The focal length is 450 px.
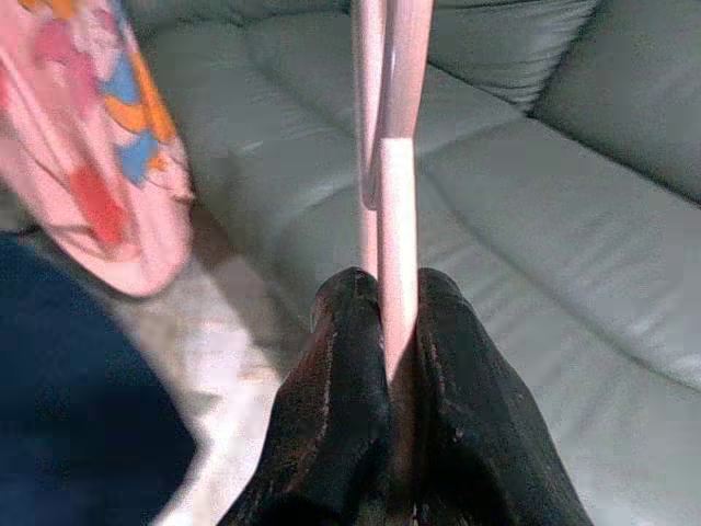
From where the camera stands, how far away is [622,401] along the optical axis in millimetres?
398

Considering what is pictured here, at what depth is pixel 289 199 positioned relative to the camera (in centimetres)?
58.1

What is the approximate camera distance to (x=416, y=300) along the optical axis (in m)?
0.075

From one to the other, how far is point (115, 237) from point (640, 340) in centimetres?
77.1

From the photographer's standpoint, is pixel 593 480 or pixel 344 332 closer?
pixel 344 332

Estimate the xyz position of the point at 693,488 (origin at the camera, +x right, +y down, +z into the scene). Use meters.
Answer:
(0.273, 0.179, 0.347)

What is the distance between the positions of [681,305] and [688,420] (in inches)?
5.73

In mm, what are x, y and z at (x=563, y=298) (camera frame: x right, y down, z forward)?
(242, 43, 493)

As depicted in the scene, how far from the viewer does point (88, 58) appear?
1.873 feet

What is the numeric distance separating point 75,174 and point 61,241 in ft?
0.385

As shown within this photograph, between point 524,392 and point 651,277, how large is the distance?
55.1cm

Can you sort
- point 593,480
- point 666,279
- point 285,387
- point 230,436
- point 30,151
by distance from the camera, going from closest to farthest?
1. point 285,387
2. point 593,480
3. point 666,279
4. point 30,151
5. point 230,436

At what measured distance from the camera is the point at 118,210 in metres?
0.721

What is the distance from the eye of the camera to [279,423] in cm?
6.0

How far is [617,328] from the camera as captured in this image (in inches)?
18.21

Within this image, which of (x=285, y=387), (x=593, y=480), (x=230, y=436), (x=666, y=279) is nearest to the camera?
(x=285, y=387)

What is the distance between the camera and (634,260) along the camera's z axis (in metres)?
0.525

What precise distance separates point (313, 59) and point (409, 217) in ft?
2.829

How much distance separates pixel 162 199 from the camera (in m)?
0.744

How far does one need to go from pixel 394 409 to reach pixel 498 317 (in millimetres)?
419

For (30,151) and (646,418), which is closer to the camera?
(646,418)

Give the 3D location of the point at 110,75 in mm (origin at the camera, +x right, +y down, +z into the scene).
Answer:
(-322, -251, 593)

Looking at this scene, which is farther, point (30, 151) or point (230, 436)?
point (230, 436)
